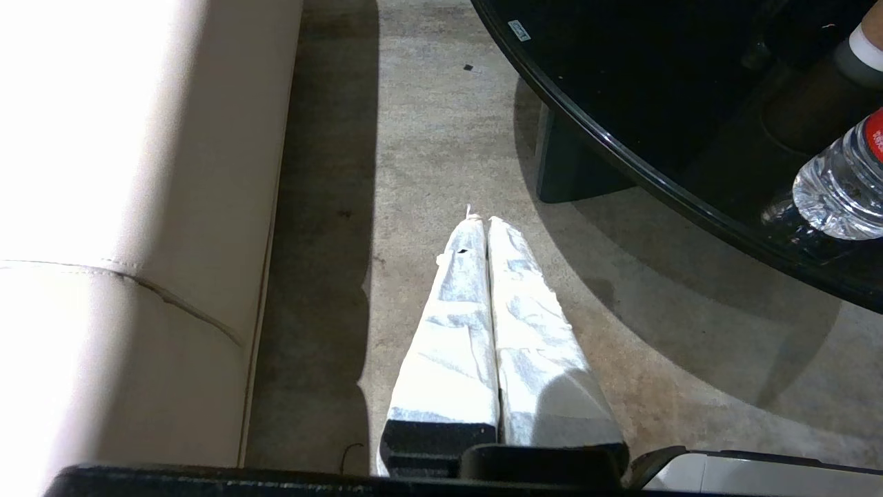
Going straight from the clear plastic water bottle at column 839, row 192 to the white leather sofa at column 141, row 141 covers 0.477 metres.
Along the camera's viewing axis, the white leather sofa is 0.338 metres out.
